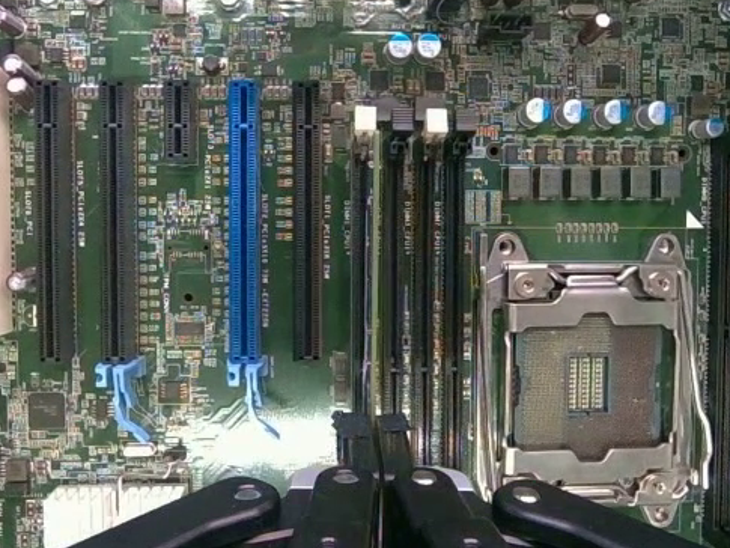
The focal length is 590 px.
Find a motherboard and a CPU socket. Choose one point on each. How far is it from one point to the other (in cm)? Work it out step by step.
Motherboard: at (374, 182), depth ≈ 19.6 cm
CPU socket: at (587, 378), depth ≈ 20.3 cm
Gap in the image plane ≈ 9.9 cm
Depth gap = 20.3 − 19.6 = 0.7 cm
Total distance = √(gap in the image plane² + depth gap²) = √(9.9² + 0.7²) = 9.9 cm
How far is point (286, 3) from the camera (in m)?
0.20
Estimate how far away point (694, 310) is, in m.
0.21
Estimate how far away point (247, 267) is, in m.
0.19
